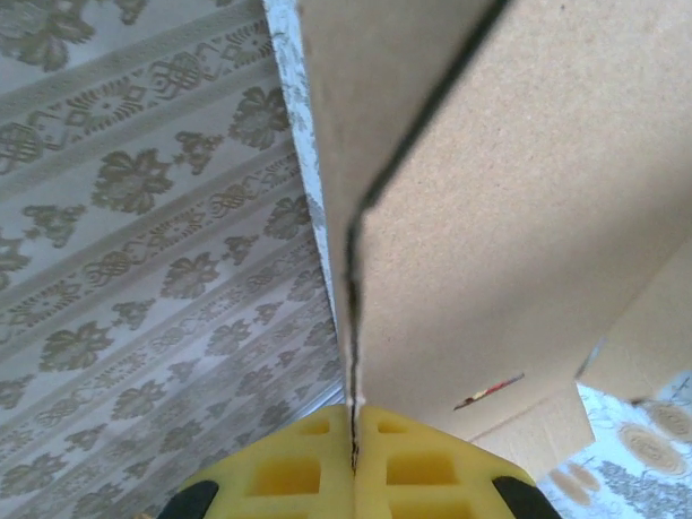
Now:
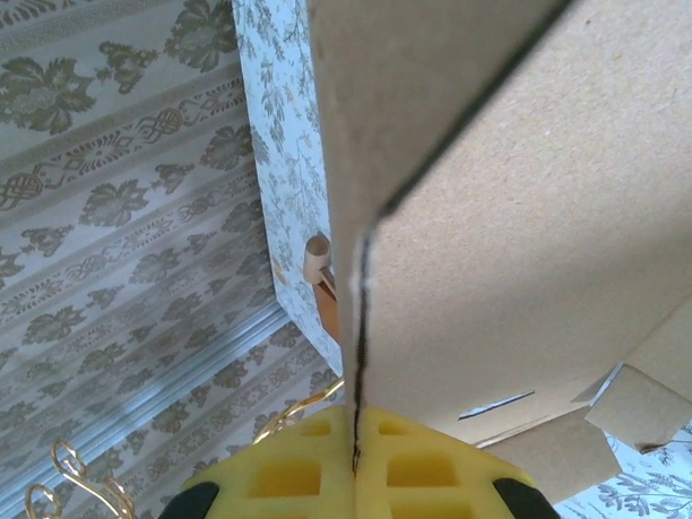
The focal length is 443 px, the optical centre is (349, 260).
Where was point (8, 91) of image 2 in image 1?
[106, 180]
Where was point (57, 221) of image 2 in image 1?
[141, 294]
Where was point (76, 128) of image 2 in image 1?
[157, 208]
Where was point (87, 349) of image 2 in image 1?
[168, 426]
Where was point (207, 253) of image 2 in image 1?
[275, 324]
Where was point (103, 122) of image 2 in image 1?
[179, 201]
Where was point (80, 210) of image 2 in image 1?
[161, 284]
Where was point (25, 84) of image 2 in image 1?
[119, 173]
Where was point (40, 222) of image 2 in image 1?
[127, 296]
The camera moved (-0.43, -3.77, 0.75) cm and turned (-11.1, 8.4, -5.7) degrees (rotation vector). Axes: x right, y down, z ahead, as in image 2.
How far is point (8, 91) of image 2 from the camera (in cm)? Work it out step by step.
In image 1: (106, 180)
Lens distortion: small
Corrected for the turn = (106, 180) rotated by (11.1, -8.4, 5.7) degrees = (9, 41)
Parallax in y = 41 - 91 = -50 px
Pixels from centre = 41 - 260 = -219 px
Depth = (focal length * move down - pixels from centre * move ahead) / parallax = (443 * (-3.77) - (-219) * 0.75) / (-50) = (-1670.11 - (-164.25)) / (-50) = -1505.86 / (-50) = 30.1 cm
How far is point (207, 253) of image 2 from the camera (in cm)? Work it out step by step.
In image 1: (275, 324)
Lens distortion: small
Corrected for the turn = (275, 324) rotated by (11.1, -8.4, 5.7) degrees = (205, 227)
Parallax in y = 227 - 253 = -26 px
Pixels from centre = 227 - 260 = -33 px
Depth = (focal length * move down - pixels from centre * move ahead) / parallax = (443 * (-3.77) - (-33) * 0.75) / (-26) = (-1670.11 - (-24.75)) / (-26) = -1645.36 / (-26) = 63.3 cm
